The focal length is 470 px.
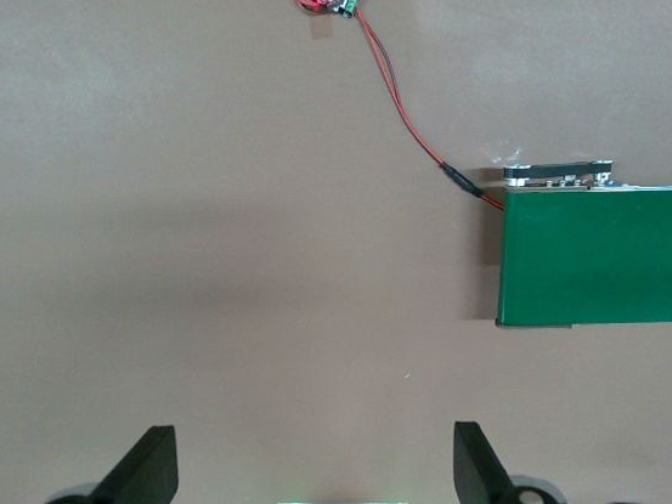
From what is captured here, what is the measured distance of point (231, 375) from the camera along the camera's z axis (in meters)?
0.630

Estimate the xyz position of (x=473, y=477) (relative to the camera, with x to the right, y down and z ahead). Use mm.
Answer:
(37, 61, 124)

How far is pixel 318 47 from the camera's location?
51.4 centimetres

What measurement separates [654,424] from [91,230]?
777 millimetres

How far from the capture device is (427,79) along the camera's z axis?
0.518 meters

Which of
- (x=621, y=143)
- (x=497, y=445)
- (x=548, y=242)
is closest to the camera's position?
(x=548, y=242)

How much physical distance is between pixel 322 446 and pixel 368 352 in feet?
0.521

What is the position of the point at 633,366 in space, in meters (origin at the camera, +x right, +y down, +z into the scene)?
(0.388, 0.149, 0.598)

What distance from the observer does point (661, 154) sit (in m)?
0.526

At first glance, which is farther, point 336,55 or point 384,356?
point 384,356

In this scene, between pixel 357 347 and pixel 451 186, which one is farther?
pixel 357 347

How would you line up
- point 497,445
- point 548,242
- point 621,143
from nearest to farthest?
point 548,242, point 621,143, point 497,445

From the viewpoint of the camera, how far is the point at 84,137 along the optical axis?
55.4cm

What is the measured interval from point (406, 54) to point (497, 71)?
0.334 feet

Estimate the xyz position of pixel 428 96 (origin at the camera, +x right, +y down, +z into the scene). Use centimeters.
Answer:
(10.3, -17.3, 52.2)

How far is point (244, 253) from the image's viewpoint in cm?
58.3

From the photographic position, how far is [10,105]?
0.548m

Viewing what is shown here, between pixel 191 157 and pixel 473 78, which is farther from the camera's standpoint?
pixel 191 157

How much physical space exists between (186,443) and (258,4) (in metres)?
0.573

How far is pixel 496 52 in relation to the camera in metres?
0.506

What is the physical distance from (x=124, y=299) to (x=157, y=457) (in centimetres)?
52.0

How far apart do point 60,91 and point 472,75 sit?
1.522 ft

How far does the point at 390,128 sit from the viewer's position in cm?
53.3
